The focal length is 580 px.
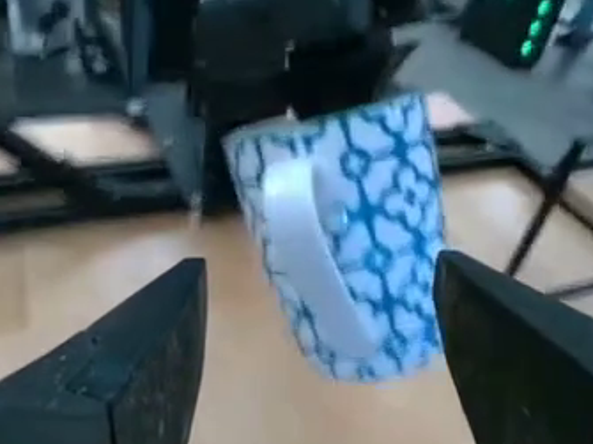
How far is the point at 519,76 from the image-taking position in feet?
10.473

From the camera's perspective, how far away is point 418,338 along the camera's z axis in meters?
0.212

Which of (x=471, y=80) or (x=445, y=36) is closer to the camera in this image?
(x=471, y=80)

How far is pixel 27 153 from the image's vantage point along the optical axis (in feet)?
1.490

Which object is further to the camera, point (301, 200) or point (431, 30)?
point (431, 30)

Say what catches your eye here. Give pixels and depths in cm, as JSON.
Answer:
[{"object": "mug", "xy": [344, 237], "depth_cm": 19.4}]

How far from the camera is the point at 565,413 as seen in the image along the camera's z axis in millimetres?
70

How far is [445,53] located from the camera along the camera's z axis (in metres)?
3.295

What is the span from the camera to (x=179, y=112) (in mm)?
634

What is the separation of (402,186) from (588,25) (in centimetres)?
384.5

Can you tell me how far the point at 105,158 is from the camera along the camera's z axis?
1.888 ft

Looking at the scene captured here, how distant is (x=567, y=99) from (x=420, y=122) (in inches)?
126.45

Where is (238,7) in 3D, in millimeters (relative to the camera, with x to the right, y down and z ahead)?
(-20, -73, 190)

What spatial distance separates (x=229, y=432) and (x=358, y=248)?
0.233m

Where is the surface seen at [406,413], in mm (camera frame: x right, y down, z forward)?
(77, 135, 418)

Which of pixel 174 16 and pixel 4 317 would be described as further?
pixel 174 16

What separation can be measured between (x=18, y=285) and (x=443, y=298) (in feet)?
1.374

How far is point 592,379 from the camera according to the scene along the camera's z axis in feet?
0.214
